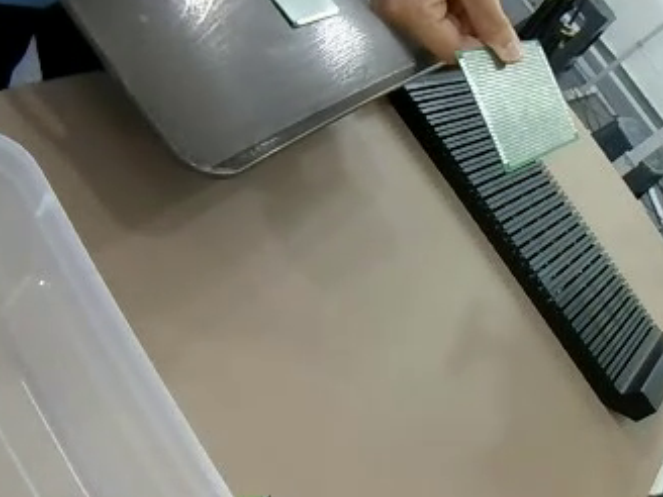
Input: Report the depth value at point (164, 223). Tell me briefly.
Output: The depth is 51.8 centimetres.
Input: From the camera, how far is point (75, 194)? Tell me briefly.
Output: I'd say 48.4 centimetres.
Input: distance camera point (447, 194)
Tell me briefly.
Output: I'd say 75.2 centimetres.
